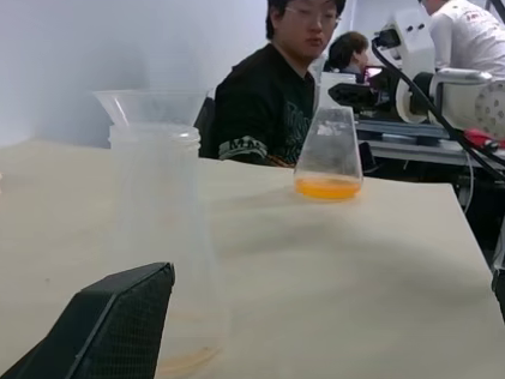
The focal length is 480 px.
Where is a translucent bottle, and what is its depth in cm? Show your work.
Location: (329, 169)
Edge pixels: (328, 107), (328, 198)
Size in pixels = 198 - 107 = 91 px
True size ≈ 11.1 cm
Depth = focal length * true size / size in pixels = 480 * 11.1 / 91 = 58.5 cm
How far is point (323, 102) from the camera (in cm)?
57.2
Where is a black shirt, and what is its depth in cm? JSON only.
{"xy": [264, 101], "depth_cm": 98.1}
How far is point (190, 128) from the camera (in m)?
0.220
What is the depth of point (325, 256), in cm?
43.8
